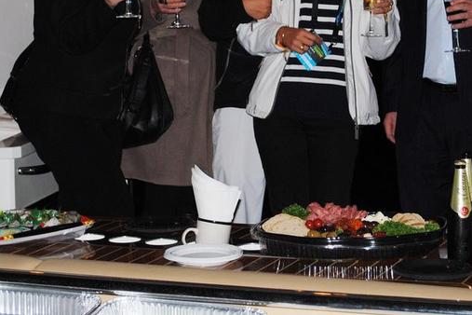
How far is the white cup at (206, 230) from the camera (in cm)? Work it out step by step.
Edge pixels: (183, 231), (231, 232)
Actual size ≈ 11.9 cm
Size in pixels = √((231 − 183)² + (232 − 231)²) = 48 px
Focal length ≈ 1100 px
Distance = focal length × actual size ÷ size in pixels = 1100 × 11.9 ÷ 48 = 272.7 cm
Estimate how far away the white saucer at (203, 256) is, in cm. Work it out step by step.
Edge pixels: (163, 253), (241, 256)
Actual size ≈ 18.2 cm
Size in pixels = √((241 − 163)² + (256 − 253)²) = 78 px
Distance = focal length × actual size ÷ size in pixels = 1100 × 18.2 ÷ 78 = 256.7 cm
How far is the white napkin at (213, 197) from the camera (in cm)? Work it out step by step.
Edge pixels: (198, 166), (199, 219)
Actual size ≈ 13.0 cm
Size in pixels = √((199 − 198)² + (219 − 166)²) = 53 px
Distance = focal length × actual size ÷ size in pixels = 1100 × 13.0 ÷ 53 = 269.8 cm
